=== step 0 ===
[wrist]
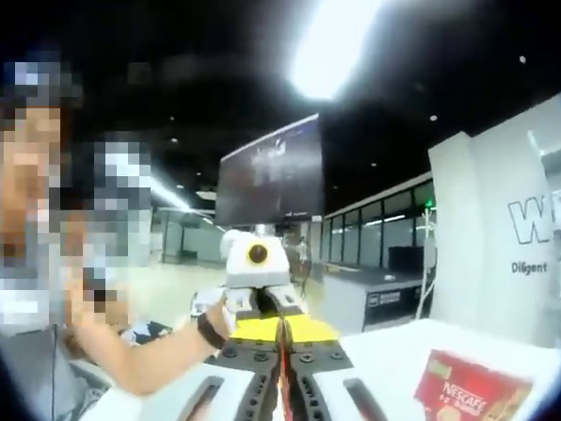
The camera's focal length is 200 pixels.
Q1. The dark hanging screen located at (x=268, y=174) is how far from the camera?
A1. 0.68 m.

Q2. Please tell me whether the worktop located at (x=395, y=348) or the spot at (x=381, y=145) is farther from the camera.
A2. The spot at (x=381, y=145).

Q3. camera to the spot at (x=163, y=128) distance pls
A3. 2.27 m.

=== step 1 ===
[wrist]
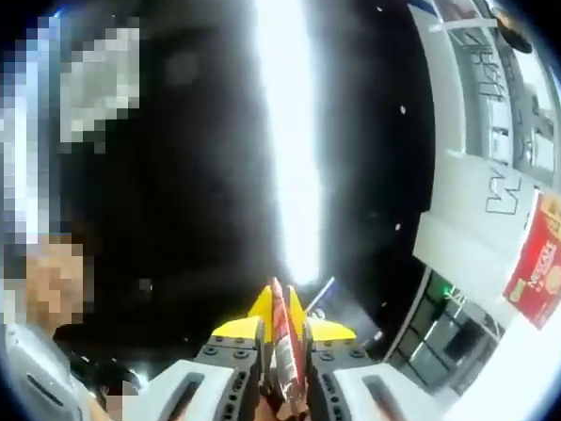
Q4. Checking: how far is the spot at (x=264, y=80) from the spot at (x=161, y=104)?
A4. 0.87 m.

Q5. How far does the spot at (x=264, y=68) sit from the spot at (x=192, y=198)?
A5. 1.26 m.

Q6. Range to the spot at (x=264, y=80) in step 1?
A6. 1.40 m.

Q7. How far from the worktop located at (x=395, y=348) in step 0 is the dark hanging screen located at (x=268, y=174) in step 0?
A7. 0.76 m.

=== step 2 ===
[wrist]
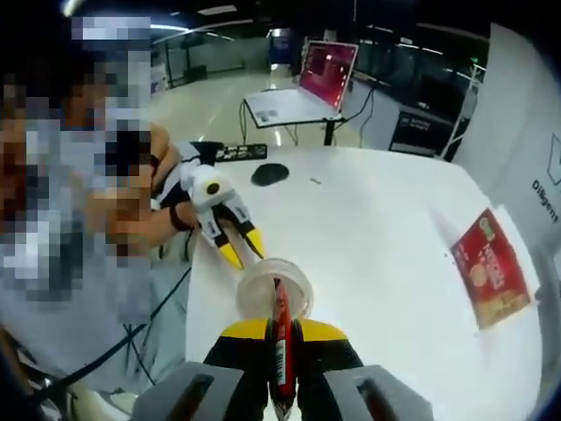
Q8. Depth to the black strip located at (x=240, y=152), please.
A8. 0.60 m.

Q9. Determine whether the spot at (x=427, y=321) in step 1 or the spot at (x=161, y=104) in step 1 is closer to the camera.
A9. The spot at (x=161, y=104) in step 1.

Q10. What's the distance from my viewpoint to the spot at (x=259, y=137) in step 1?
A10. 1.54 m.

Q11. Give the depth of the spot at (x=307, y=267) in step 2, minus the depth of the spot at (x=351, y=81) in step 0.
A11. -1.15 m.

